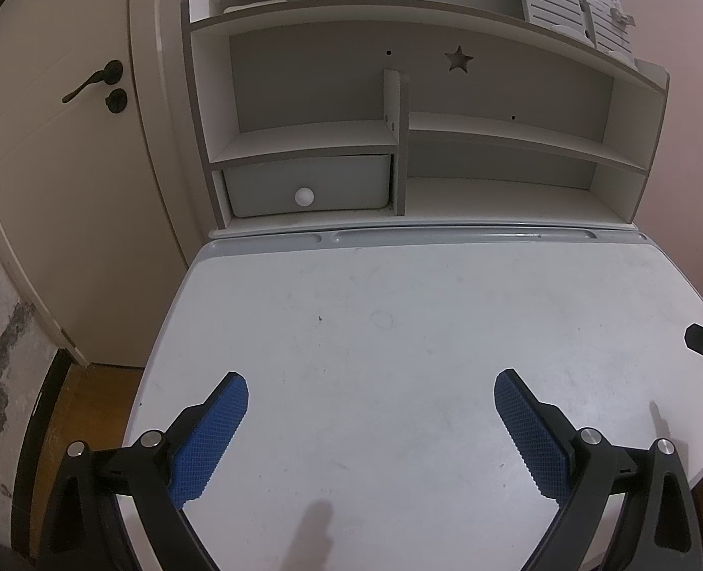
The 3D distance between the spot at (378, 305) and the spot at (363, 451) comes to 13.8 centimeters.
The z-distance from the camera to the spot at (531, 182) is 51.2 centimeters.
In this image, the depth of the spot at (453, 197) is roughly 45.2 centimeters.
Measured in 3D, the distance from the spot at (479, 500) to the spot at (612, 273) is 34.8 centimeters.
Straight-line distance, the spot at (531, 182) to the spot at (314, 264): 46.9 centimeters.
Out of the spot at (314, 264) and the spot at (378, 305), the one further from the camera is the spot at (314, 264).
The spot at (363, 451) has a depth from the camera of 18.7 centimeters.
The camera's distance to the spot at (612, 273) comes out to 30.8 centimeters.
